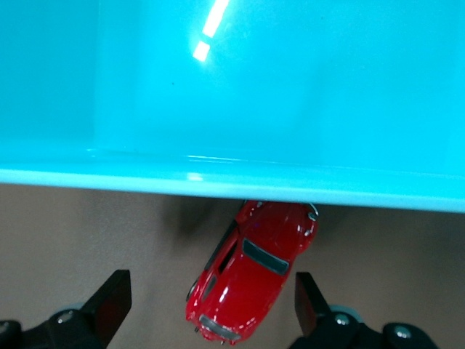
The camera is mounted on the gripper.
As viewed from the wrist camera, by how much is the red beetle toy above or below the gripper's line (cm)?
0.7 centimeters down.

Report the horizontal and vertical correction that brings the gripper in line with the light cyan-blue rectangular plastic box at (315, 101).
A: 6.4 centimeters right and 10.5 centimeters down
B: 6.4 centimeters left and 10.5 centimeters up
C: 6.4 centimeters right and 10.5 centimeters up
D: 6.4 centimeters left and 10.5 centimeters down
C: 6.4 centimeters right and 10.5 centimeters up

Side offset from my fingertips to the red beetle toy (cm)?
1.0 centimeters right.

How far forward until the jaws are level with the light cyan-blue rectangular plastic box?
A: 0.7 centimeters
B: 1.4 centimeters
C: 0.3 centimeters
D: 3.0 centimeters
D: 3.0 centimeters

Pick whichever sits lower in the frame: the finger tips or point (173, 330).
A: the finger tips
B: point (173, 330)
B: point (173, 330)

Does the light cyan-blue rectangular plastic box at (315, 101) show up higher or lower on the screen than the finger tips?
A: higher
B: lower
A: higher

